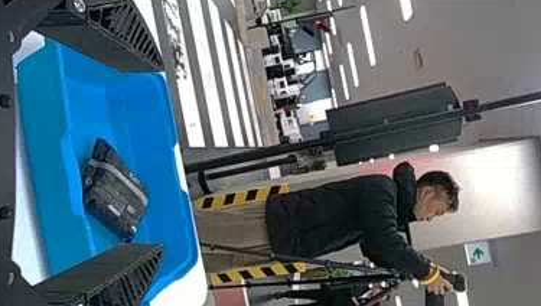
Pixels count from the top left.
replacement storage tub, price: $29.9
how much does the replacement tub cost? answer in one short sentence it costs $29.9.
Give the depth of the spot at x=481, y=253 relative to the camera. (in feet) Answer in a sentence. I'd say 10.7 feet.
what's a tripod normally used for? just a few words holding a camera steady
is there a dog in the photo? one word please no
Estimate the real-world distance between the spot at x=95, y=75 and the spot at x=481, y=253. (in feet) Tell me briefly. Looks like 12.9 feet.
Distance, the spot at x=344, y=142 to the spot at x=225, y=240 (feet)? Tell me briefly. 2.7 feet
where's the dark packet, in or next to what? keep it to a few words in the blue bin
